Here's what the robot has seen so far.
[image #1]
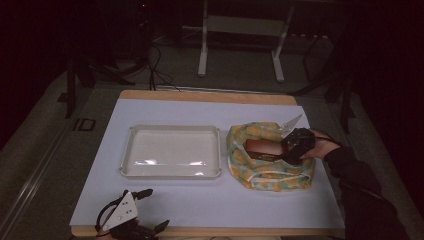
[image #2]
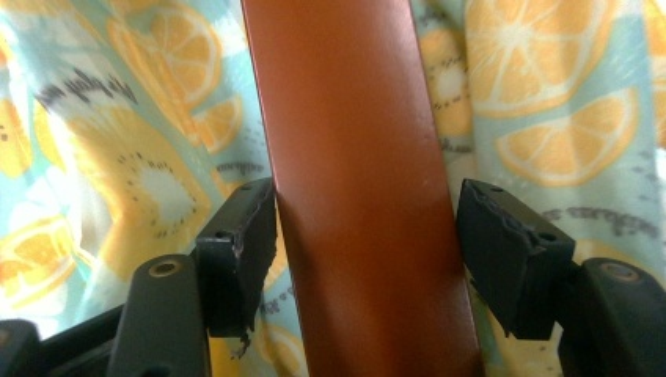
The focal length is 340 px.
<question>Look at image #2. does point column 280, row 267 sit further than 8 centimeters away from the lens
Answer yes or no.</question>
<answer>Yes</answer>
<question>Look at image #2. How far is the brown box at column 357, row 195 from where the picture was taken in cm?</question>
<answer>9.1 centimeters</answer>
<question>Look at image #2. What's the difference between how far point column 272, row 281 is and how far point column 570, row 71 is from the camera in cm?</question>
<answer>5.4 centimeters</answer>
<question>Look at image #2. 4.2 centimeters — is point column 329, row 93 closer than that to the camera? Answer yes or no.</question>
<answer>No</answer>
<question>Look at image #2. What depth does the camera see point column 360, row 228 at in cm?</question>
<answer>9.0 centimeters</answer>
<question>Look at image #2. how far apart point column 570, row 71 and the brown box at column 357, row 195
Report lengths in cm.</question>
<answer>6.6 centimeters</answer>
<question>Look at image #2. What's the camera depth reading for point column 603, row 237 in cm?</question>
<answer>8.3 centimeters</answer>
